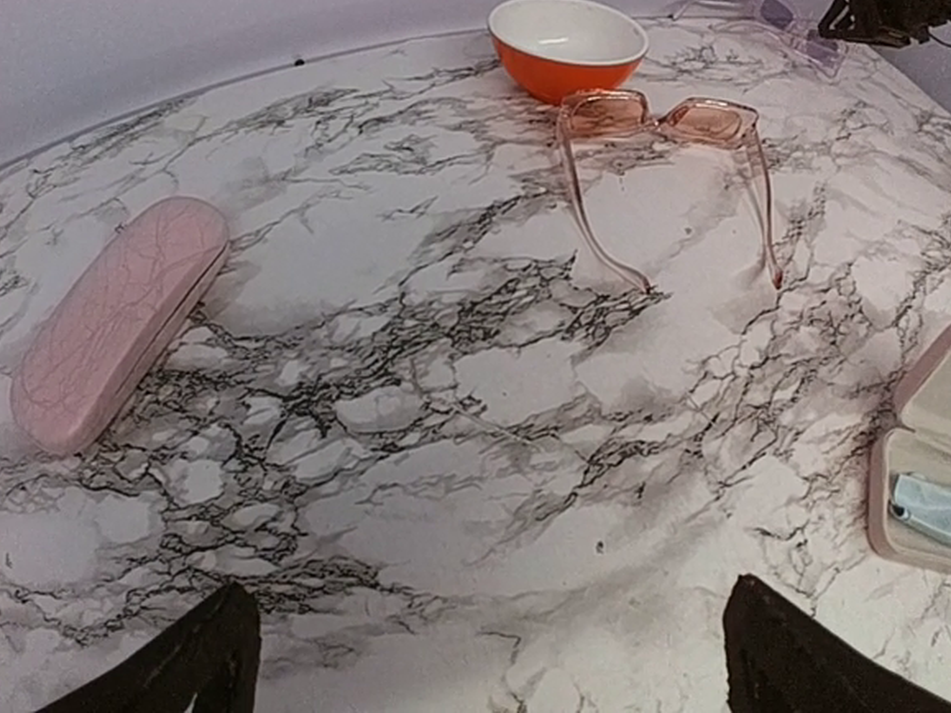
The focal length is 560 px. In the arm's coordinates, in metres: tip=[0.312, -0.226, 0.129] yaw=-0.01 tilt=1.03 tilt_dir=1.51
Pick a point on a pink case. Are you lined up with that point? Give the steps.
Pink case: pixel (119, 317)
Going straight down, the gripper lands at: (471, 641)
Gap right in the image ≈ -0.173 m
Gap up in the image ≈ 0.127 m
Image right, in the arm's axes = (cos(yaw), sin(yaw)) = (cos(-0.01), sin(-0.01)) = (1.000, -0.010)
Image up, in the arm's axes = (-sin(yaw), cos(yaw)) = (0.010, 1.000)
Move = gap right × image right + gap up × image up = -0.173 × (1.000, -0.010) + 0.127 × (0.010, 1.000) = (-0.172, 0.129) m
New position = tip + move = (0.312, -0.226) + (-0.172, 0.129) = (0.140, -0.097) m
Distance to move = √((-0.172)² + 0.129²) = 0.215 m
Lined up (within 0.02 m)? 0.215 ≥ 0.02, so no
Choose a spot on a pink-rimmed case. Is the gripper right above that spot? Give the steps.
Pink-rimmed case: pixel (946, 437)
Going straight down, the gripper lands at: (471, 641)
Gap right in the image ≈ 0.255 m
Gap up in the image ≈ 0.067 m
Image right, in the arm's axes = (cos(yaw), sin(yaw)) = (cos(-0.01), sin(-0.01)) = (1.000, -0.010)
Image up, in the arm's axes = (-sin(yaw), cos(yaw)) = (0.010, 1.000)
Move = gap right × image right + gap up × image up = 0.255 × (1.000, -0.010) + 0.067 × (0.010, 1.000) = (0.256, 0.064) m
New position = tip + move = (0.312, -0.226) + (0.256, 0.064) = (0.568, -0.162) m
Distance to move = √(0.256² + 0.064²) = 0.264 m
Lined up (within 0.02 m)? 0.264 ≥ 0.02, so no
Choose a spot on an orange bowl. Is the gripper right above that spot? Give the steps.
Orange bowl: pixel (564, 46)
Going straight down, the gripper lands at: (471, 641)
Gap right in the image ≈ 0.071 m
Gap up in the image ≈ 0.401 m
Image right, in the arm's axes = (cos(yaw), sin(yaw)) = (cos(-0.01), sin(-0.01)) = (1.000, -0.010)
Image up, in the arm's axes = (-sin(yaw), cos(yaw)) = (0.010, 1.000)
Move = gap right × image right + gap up × image up = 0.071 × (1.000, -0.010) + 0.401 × (0.010, 1.000) = (0.075, 0.400) m
New position = tip + move = (0.312, -0.226) + (0.075, 0.400) = (0.387, 0.174) m
Distance to move = √(0.075² + 0.400²) = 0.407 m
Lined up (within 0.02 m)? 0.407 ≥ 0.02, so no
